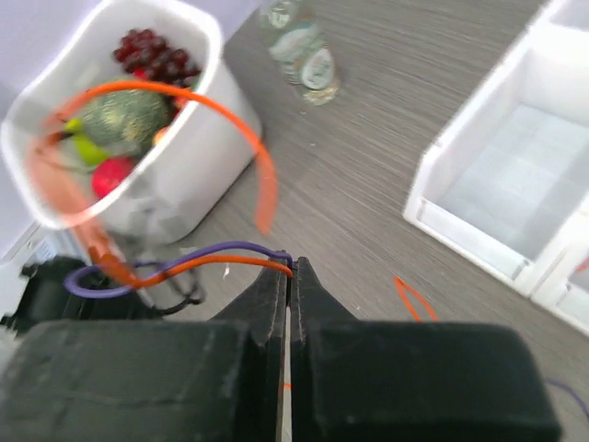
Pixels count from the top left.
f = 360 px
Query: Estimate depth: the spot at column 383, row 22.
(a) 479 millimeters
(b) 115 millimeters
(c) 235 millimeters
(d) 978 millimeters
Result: (a)
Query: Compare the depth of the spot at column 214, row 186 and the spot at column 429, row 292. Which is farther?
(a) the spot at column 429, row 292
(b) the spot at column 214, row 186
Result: (b)
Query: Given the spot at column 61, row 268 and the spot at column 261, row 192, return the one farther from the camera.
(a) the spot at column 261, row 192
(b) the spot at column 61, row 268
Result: (a)
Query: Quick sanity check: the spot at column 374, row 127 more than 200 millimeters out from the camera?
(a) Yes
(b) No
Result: (a)
